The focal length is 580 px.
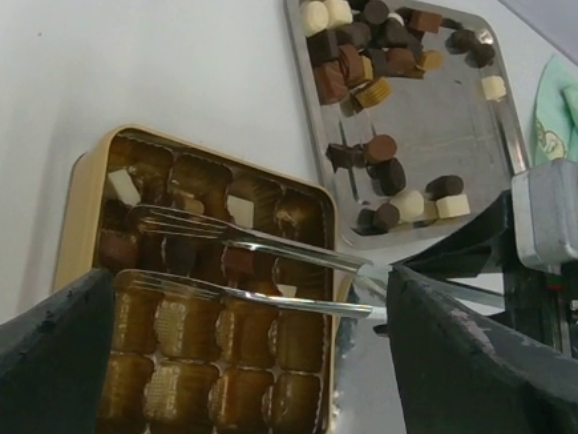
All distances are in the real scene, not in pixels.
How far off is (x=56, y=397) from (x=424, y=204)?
51.8 centimetres

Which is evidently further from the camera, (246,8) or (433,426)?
(246,8)

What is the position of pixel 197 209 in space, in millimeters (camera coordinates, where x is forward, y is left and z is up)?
(375, 61, 5)

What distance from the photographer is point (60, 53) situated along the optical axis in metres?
0.373

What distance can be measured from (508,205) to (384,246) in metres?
0.242

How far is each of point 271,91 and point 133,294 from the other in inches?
8.94

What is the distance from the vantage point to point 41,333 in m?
0.097

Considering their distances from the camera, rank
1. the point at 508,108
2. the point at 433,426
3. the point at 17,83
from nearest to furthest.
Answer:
1. the point at 433,426
2. the point at 17,83
3. the point at 508,108

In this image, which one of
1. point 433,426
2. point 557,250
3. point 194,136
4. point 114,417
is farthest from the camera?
point 194,136

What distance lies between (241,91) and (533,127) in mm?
469

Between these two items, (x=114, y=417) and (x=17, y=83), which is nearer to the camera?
(x=114, y=417)

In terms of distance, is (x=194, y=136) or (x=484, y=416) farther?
(x=194, y=136)

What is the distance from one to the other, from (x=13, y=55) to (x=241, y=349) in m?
0.239

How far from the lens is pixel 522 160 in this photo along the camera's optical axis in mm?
716

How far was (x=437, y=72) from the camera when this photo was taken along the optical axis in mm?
653

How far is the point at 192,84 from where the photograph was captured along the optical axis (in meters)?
0.437

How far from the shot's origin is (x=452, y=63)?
2.219ft

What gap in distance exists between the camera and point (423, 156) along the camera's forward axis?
603mm

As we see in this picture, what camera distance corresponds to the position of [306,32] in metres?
0.521

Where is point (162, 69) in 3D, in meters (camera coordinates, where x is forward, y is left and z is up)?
(0.423, 0.095, 0.110)

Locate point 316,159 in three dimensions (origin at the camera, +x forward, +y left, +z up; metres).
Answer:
(0.499, -0.023, 0.050)

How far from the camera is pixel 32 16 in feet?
1.200

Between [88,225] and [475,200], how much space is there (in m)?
0.459
